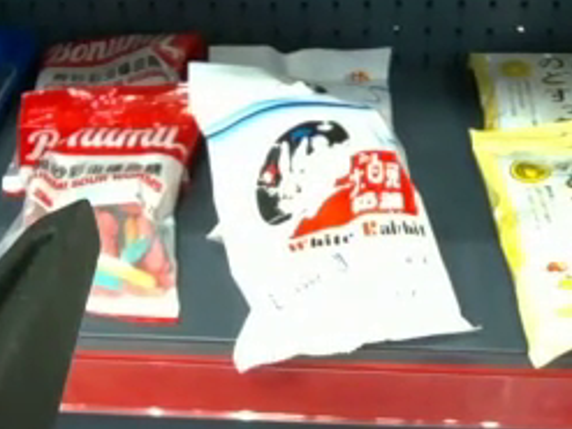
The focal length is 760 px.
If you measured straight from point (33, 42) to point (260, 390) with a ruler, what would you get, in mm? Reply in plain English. Around 363 mm.
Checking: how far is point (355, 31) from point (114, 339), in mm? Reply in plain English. Estimated: 309 mm.
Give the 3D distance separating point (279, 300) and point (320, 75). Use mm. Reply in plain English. They're about 217 mm apart.
